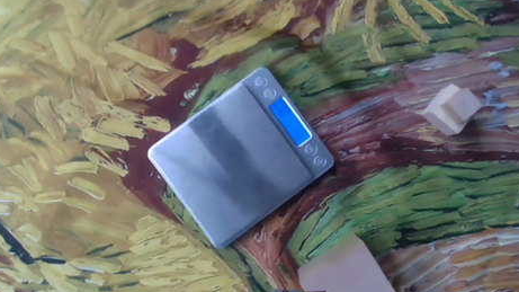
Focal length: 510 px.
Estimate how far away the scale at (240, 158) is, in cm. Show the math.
Actual size ≈ 12.5 cm
Edges: (181, 202), (300, 113)
Apparent size = √((300 - 181)² + (202 - 113)²) = 149 px
Distance from the camera = focal length · actual size / apparent size = 510 · 12.5 / 149 = 42.8 cm
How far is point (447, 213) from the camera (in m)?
0.440
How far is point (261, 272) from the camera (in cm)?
43.5
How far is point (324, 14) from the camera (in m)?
0.446
